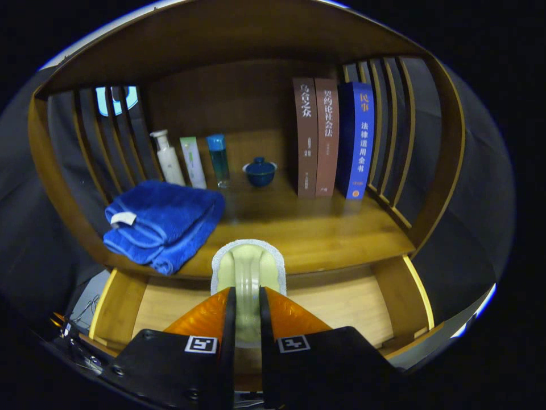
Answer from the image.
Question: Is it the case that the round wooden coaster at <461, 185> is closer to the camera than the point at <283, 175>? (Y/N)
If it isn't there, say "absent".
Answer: absent

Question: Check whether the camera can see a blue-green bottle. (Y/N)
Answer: Y

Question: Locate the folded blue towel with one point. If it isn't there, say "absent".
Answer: <161, 222>

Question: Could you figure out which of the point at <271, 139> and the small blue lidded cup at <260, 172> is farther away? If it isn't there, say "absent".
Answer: point at <271, 139>

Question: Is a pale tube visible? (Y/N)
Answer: Y

